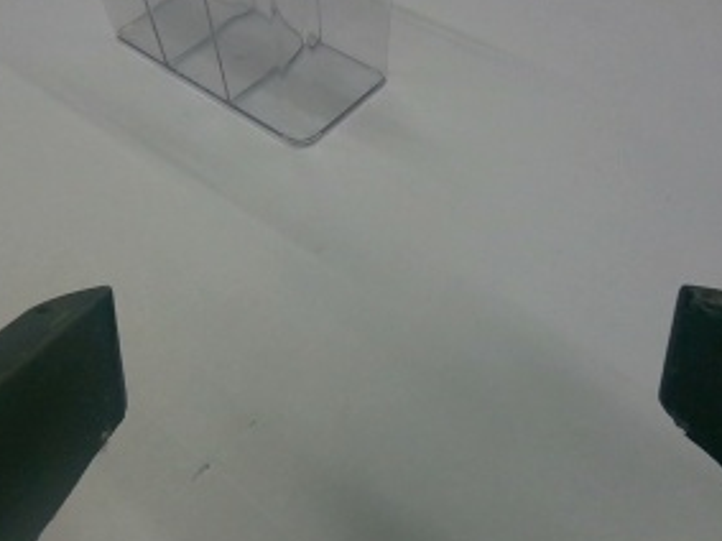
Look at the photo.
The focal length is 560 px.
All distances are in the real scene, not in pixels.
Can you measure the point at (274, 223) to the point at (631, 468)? about 13.8 cm
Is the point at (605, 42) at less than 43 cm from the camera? yes
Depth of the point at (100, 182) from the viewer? about 21.3 cm
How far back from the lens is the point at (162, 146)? about 22.4 cm
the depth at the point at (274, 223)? about 20.3 cm
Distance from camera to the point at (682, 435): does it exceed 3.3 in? yes
